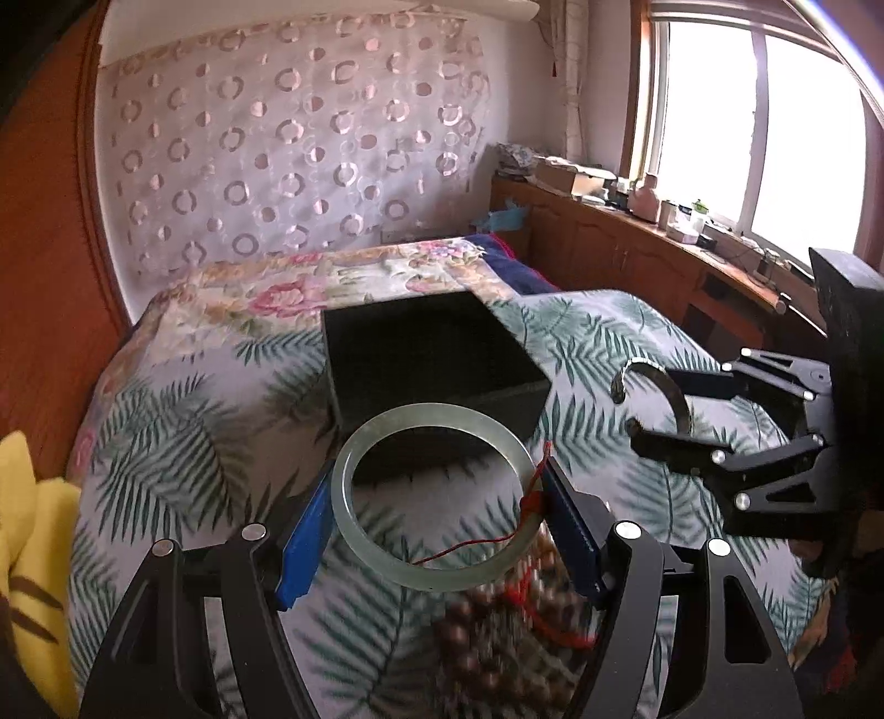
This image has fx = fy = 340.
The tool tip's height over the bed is 0.07 m.
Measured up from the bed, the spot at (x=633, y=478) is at 0.00 m.
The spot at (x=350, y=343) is 0.03 m above the bed.
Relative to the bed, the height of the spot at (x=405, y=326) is 0.03 m.
